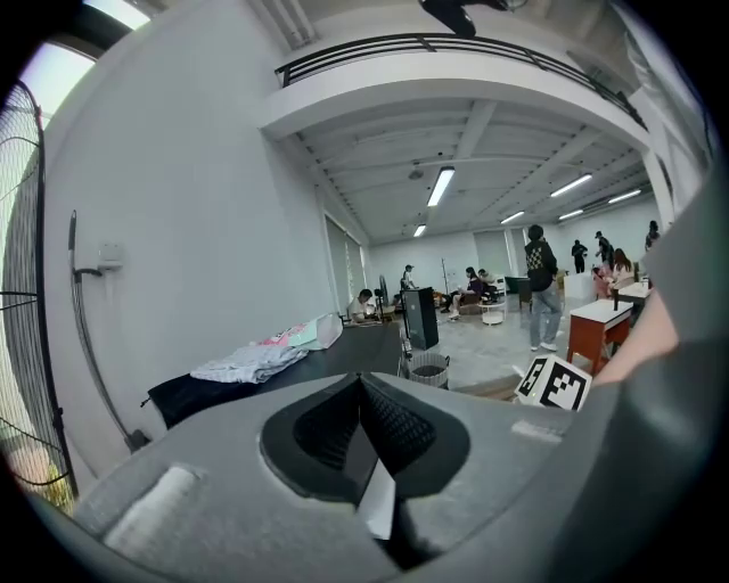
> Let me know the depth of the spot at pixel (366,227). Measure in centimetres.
459.3 cm
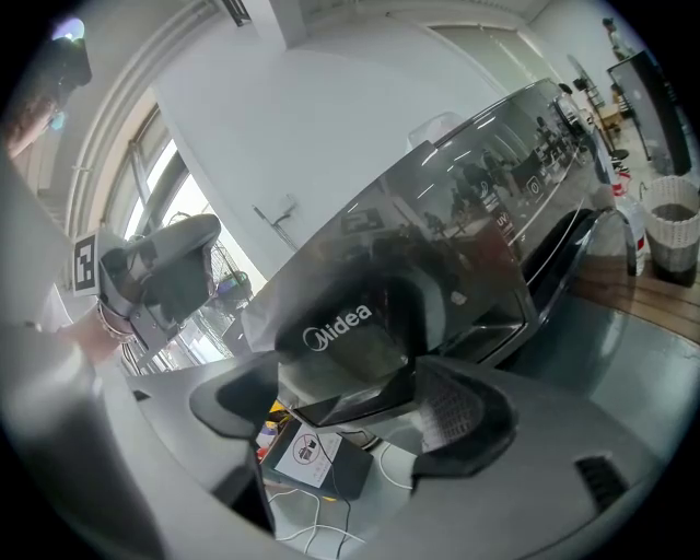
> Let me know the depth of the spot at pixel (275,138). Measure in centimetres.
74.8 cm
